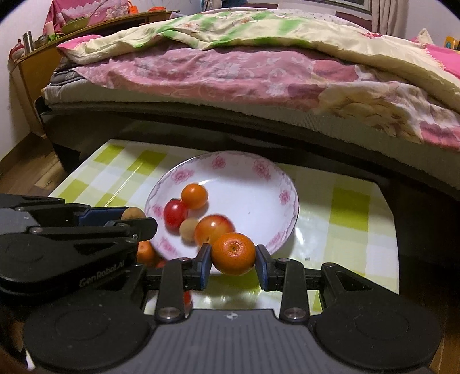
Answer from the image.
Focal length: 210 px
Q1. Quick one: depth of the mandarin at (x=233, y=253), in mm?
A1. 133 mm

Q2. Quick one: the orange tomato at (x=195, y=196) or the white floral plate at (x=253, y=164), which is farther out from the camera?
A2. The white floral plate

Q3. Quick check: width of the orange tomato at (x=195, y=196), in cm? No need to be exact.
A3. 3 cm

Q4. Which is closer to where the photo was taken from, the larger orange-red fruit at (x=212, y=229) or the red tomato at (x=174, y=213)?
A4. The larger orange-red fruit

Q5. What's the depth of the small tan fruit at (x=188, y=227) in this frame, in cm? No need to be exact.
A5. 23 cm

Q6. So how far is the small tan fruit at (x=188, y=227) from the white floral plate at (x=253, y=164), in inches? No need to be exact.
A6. 5 in

